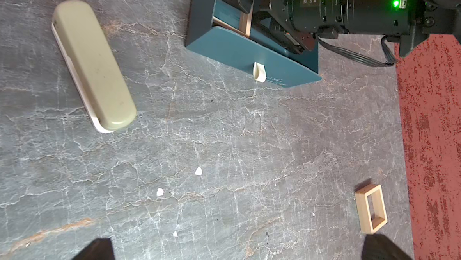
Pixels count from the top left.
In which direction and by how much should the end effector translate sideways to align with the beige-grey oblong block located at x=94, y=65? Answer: left by 116mm
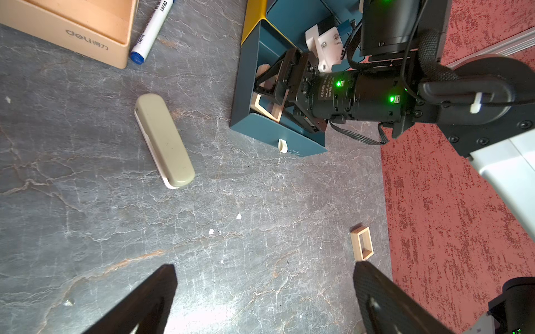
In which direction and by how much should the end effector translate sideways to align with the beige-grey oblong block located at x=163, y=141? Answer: left by 113mm
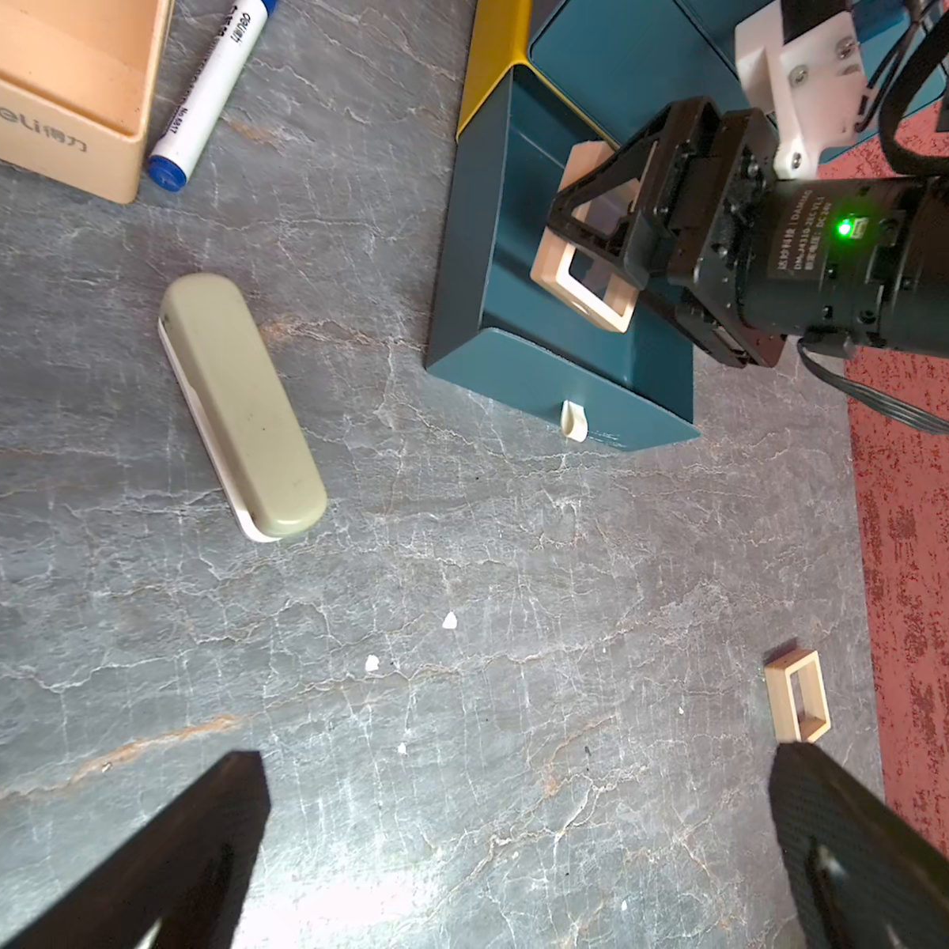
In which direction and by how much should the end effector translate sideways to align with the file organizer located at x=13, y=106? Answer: left by 173mm
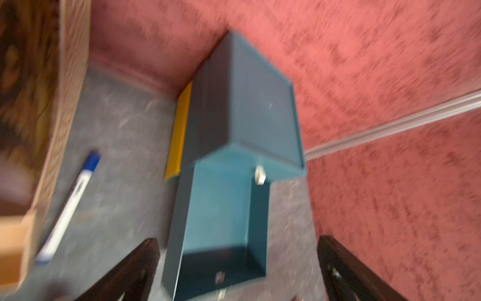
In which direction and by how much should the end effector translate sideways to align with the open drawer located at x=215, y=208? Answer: left by 46mm
